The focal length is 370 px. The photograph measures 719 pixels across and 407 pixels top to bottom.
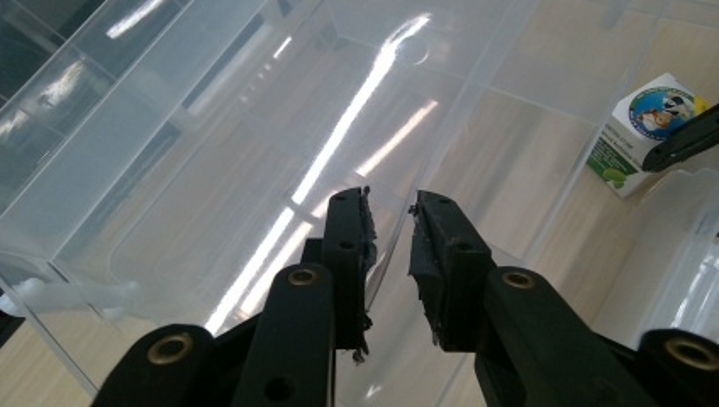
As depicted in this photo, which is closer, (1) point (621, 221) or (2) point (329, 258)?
(2) point (329, 258)

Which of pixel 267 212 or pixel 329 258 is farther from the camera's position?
pixel 267 212

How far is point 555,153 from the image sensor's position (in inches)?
11.79

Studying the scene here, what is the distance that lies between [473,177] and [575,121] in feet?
0.316

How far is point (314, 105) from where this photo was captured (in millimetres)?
305

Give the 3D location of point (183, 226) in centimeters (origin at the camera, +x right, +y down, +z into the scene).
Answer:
(-13.4, 1.7, 28.0)

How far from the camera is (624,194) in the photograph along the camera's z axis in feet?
0.864

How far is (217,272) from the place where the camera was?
0.264 metres

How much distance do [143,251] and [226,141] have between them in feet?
0.347

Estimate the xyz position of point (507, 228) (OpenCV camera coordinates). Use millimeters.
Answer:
(115, 19, 286)

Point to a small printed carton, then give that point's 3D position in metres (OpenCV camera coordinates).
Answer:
(650,128), at (0.176, -0.046, 0.221)

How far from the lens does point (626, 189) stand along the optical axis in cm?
25.9

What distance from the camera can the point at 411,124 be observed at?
295 mm

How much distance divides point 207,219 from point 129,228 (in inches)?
2.53

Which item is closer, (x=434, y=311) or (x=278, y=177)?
(x=434, y=311)

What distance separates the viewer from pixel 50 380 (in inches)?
13.04

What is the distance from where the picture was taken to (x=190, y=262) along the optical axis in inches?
10.63
